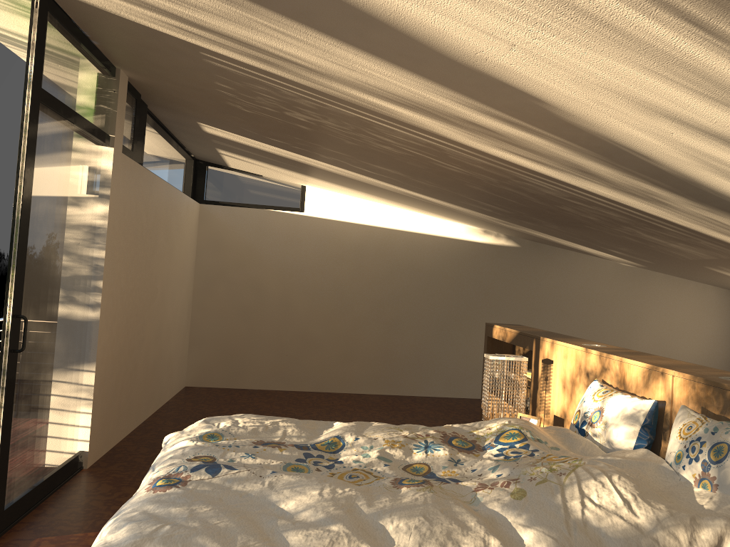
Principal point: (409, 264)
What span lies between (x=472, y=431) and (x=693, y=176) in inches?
74.2

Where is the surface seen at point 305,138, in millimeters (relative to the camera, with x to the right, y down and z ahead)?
(-772, -937, 4698)

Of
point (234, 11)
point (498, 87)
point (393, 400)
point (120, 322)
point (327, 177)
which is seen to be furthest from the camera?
point (393, 400)

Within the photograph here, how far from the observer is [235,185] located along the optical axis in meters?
6.99

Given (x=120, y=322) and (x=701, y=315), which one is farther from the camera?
(x=701, y=315)

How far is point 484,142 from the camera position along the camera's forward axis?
3.72 metres

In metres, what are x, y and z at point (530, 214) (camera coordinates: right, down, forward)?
(1.11, -0.45, 5.72)

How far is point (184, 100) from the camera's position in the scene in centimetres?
437

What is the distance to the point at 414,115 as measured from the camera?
11.5 ft

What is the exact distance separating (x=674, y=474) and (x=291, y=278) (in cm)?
536

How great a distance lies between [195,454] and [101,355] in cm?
205

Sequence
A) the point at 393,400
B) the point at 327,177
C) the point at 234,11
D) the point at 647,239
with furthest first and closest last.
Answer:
the point at 393,400 > the point at 327,177 > the point at 647,239 > the point at 234,11

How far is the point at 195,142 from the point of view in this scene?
19.4 ft

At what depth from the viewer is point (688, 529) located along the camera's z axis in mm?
1689

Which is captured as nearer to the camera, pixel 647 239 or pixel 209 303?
pixel 647 239

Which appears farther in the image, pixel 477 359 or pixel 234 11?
pixel 477 359

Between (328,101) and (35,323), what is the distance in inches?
74.9

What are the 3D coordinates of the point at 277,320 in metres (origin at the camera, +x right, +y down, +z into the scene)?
(-1.45, 0.62, 6.94)

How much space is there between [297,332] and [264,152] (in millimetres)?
2207

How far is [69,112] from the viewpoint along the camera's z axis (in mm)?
3252

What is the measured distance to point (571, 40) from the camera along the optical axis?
2.21m

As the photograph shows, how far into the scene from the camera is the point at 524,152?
374cm

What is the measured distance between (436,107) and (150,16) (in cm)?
143
